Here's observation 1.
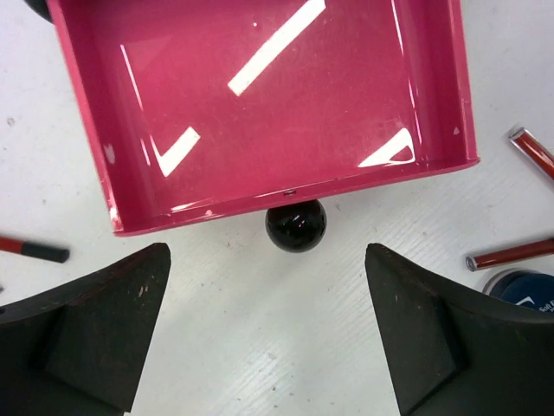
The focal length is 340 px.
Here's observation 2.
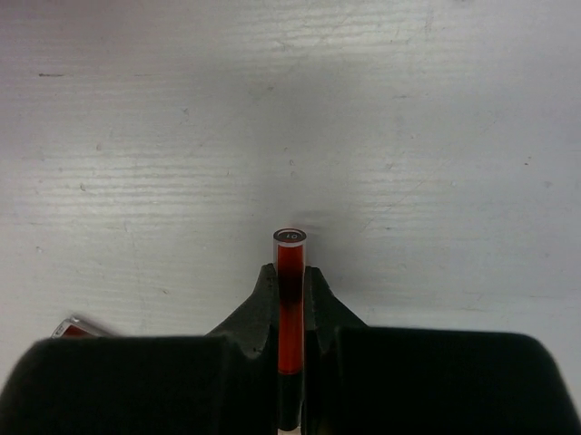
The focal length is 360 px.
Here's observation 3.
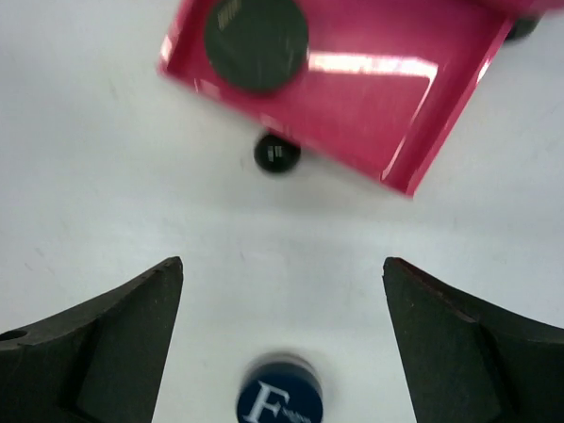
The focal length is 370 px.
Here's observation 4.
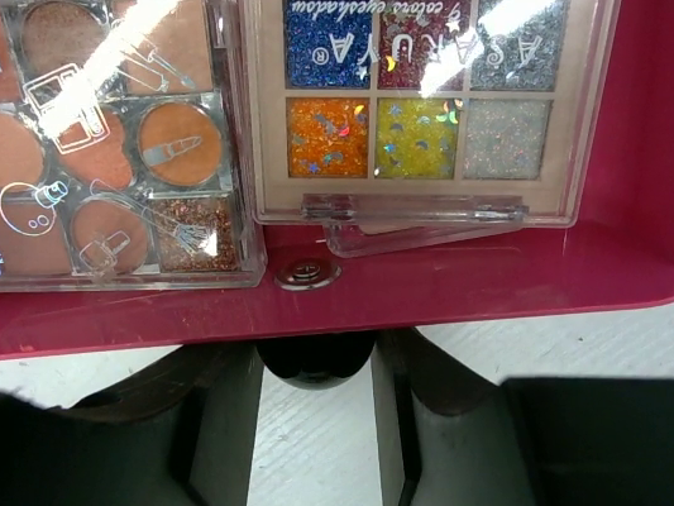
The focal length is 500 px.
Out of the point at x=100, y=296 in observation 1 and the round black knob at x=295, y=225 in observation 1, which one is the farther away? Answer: round black knob at x=295, y=225 in observation 1
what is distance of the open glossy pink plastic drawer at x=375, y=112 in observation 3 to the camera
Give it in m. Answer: 0.250
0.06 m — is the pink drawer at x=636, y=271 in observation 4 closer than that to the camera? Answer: no
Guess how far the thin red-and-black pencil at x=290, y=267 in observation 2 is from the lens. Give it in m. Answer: 0.129
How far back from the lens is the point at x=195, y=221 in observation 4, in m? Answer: 0.114
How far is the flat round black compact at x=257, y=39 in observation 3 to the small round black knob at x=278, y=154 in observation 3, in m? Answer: 0.066
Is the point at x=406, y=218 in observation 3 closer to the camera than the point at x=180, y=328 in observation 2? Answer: no
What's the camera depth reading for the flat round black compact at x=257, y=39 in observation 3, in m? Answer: 0.210
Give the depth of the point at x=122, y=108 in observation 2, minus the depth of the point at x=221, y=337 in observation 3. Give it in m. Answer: -0.150
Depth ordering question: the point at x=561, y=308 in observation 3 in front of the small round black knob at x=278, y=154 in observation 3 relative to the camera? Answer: no
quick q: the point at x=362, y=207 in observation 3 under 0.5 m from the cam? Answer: yes
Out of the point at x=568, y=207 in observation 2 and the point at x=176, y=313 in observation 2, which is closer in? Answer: point at x=568, y=207 in observation 2
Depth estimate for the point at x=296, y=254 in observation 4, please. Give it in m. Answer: 0.127
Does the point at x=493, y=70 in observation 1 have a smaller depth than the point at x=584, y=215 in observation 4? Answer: no
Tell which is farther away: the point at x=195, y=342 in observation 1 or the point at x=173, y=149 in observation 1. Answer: point at x=195, y=342 in observation 1
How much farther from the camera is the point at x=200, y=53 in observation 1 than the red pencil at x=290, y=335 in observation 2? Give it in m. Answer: 0.036
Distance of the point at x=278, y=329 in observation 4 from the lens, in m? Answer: 0.103
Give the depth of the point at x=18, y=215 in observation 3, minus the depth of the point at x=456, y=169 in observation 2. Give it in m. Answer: 0.141
